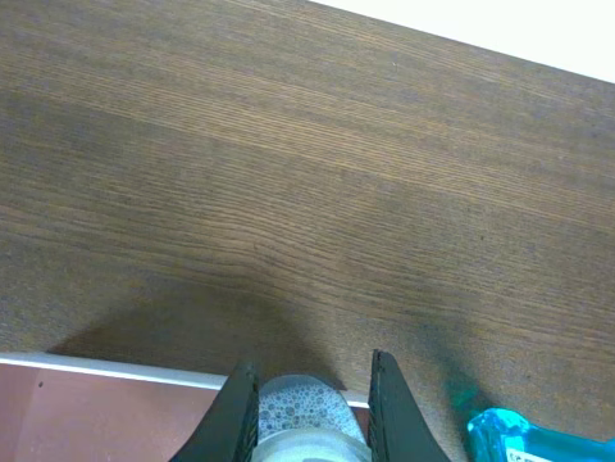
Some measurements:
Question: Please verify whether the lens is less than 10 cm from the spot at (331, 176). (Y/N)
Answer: N.

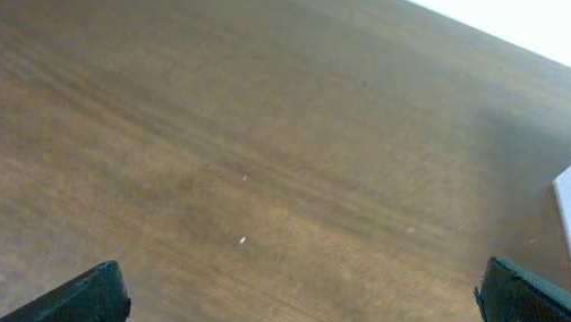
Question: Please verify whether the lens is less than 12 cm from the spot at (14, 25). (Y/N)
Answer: N.

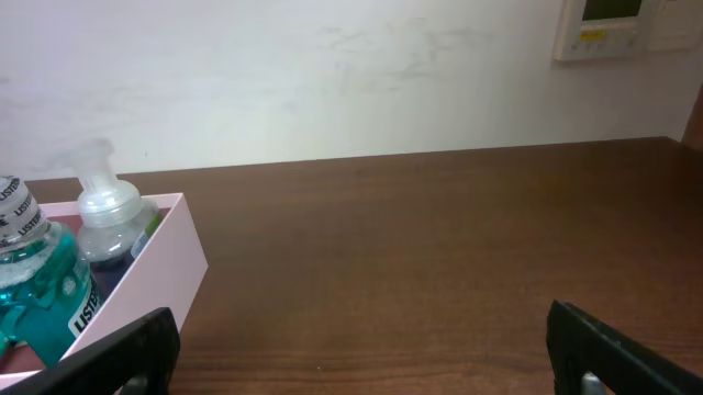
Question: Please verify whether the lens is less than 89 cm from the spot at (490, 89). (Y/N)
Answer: Y.

